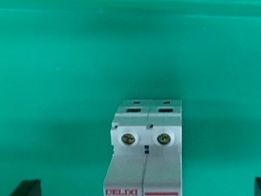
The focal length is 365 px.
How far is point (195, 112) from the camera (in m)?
0.223
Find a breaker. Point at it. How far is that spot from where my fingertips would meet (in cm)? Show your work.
Where the fingertips would meet: at (148, 185), depth ≈ 16.4 cm
Breaker: at (145, 192), depth ≈ 16.2 cm
Forward = object depth - fingertip depth = 16.2 - 16.4 = -0.2 cm
Right of the fingertips ≈ -0.1 cm
Down from the fingertips ≈ 0.3 cm
Straight-line distance = sqrt(forward^2 + right^2 + down^2) = sqrt((-0.2)^2 + (-0.1)^2 + 0.3^2) = 0.4 cm
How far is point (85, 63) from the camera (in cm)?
21.7
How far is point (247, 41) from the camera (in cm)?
21.1
